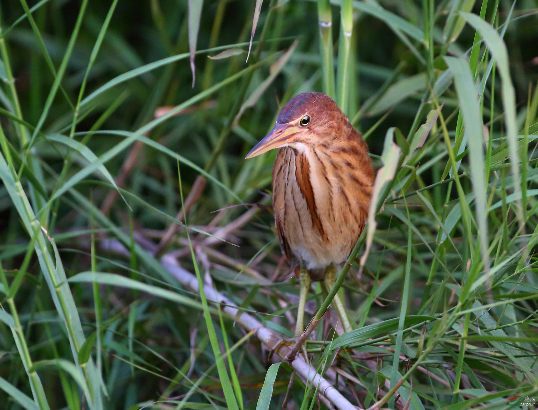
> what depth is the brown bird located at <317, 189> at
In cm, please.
84.2
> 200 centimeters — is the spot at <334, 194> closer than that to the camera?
Yes.
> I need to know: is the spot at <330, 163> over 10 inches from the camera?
Yes.
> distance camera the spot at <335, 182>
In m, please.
0.838
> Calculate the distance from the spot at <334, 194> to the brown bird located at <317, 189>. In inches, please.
0.7
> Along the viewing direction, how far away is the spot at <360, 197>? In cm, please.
86.0
